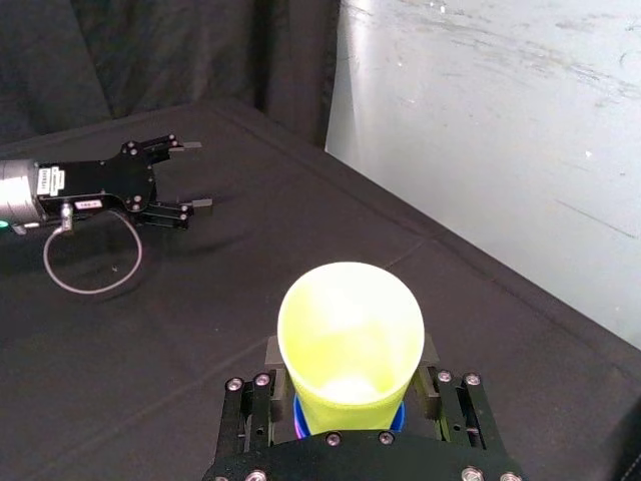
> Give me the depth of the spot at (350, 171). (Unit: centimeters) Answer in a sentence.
The depth of the spot at (350, 171) is 60.8 cm.
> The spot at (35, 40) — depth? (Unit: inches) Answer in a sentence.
The camera sees the spot at (35, 40) at a depth of 24.0 in.
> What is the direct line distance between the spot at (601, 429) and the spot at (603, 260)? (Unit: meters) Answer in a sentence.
The straight-line distance between the spot at (601, 429) and the spot at (603, 260) is 0.394 m.
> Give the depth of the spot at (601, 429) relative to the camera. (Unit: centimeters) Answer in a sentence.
The camera is separated from the spot at (601, 429) by 31.2 cm.
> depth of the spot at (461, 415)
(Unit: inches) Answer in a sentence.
The distance between the lens and the spot at (461, 415) is 5.7 in.
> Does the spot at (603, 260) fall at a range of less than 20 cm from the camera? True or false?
False
